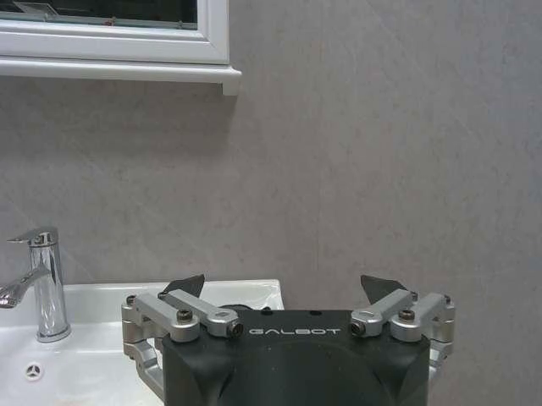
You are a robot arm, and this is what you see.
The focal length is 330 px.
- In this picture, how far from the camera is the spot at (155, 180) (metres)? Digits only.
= 0.622
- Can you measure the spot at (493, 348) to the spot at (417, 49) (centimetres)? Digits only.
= 65.1
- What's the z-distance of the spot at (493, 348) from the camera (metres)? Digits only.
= 0.717
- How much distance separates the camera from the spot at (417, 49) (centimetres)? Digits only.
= 61.6
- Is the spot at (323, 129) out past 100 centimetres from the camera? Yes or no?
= No.
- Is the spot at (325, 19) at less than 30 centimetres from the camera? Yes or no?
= No.
